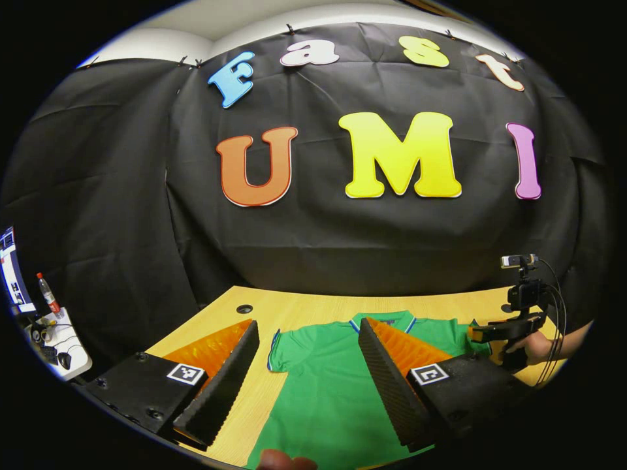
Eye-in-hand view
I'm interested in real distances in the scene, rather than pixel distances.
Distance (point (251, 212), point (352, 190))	32.9 centimetres
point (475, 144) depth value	42.0 centimetres
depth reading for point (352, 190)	56.4 centimetres
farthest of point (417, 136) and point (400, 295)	Point (400, 295)
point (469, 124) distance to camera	40.7 centimetres
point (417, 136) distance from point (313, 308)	63.3 centimetres
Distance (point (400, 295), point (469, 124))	66.0 centimetres
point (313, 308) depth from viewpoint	56.7 centimetres
